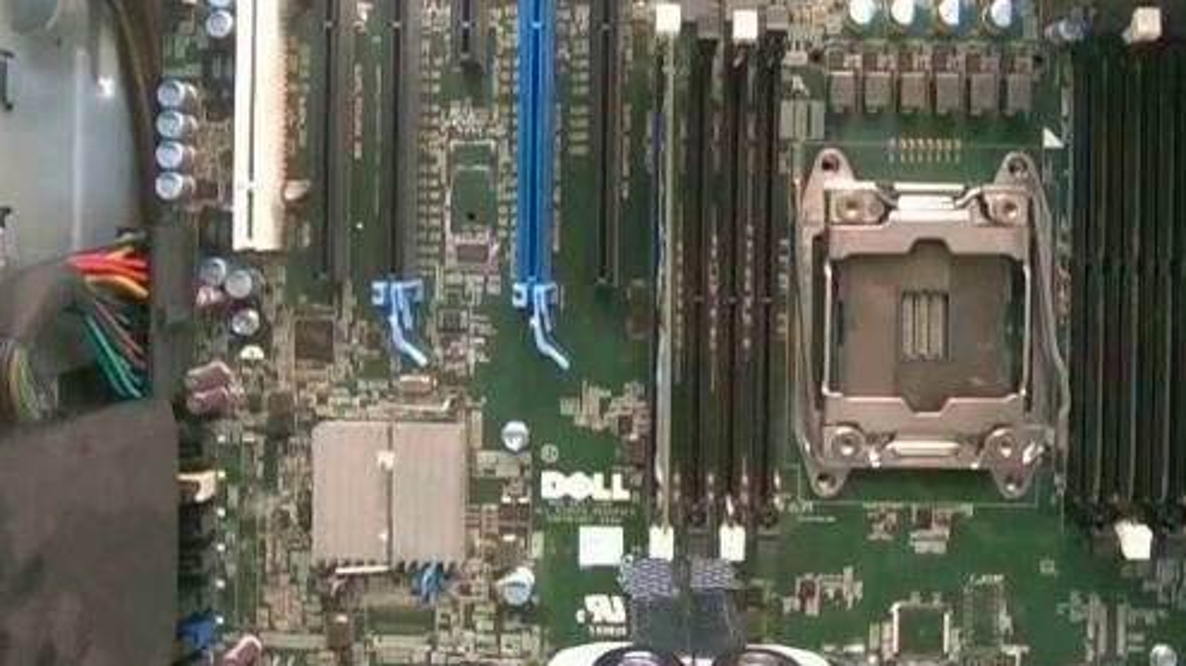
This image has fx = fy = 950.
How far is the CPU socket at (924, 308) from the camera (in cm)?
28.3
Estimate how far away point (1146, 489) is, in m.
0.28
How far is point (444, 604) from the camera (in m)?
0.29
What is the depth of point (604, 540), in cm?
28.5
